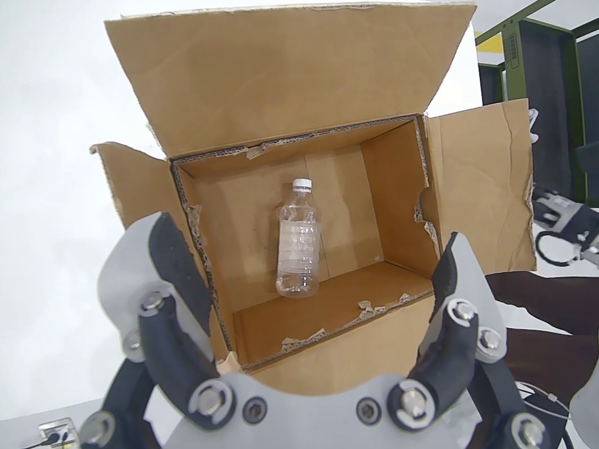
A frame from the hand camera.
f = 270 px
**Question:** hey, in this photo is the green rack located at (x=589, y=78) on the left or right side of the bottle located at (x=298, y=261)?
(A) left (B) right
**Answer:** (B) right

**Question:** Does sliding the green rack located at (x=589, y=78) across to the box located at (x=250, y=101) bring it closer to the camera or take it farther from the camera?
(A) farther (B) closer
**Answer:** (B) closer

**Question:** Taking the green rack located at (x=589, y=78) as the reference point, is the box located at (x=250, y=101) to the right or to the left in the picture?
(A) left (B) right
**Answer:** (A) left

